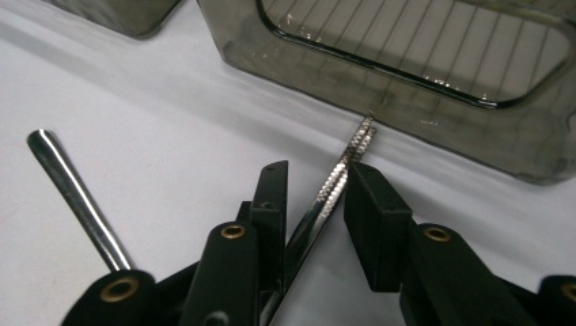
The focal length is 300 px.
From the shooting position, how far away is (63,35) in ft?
0.515

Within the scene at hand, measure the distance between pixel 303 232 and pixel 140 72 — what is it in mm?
109

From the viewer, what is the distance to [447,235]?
0.062 meters

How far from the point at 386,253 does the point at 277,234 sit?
2.6 cm

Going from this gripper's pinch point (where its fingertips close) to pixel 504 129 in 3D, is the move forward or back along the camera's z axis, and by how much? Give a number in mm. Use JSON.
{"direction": "back", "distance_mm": 21}

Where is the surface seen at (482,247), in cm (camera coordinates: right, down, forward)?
(6.8, 3.0, 10.3)

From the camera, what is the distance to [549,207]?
0.105m

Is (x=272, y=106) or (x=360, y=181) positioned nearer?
(x=360, y=181)

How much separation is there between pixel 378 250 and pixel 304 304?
44 mm

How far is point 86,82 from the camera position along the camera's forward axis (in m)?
0.143

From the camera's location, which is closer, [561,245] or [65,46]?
[561,245]

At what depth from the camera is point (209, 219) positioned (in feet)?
0.364

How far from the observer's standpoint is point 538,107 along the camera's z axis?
7.9 centimetres

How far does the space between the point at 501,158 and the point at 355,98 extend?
2.19 inches

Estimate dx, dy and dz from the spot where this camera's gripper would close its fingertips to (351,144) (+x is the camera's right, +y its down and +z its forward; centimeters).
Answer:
(1.7, -1.4, 0.8)

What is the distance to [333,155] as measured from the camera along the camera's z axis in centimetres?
11.9

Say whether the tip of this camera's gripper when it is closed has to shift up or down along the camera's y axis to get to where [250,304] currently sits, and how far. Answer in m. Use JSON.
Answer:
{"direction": "down", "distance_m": 0.017}

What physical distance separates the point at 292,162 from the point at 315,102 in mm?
30

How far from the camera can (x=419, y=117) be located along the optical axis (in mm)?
106

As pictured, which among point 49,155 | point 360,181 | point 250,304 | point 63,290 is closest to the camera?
point 250,304

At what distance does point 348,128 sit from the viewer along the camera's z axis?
123mm

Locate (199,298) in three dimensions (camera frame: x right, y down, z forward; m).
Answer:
(-0.015, 0.023, 0.050)

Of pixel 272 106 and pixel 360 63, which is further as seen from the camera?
pixel 272 106

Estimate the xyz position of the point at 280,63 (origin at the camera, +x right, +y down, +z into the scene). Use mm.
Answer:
(-3, -40, 117)

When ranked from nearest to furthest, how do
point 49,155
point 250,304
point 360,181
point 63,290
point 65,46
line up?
1. point 250,304
2. point 360,181
3. point 63,290
4. point 49,155
5. point 65,46

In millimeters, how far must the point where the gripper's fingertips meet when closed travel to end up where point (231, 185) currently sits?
31

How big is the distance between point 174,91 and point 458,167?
0.125 m
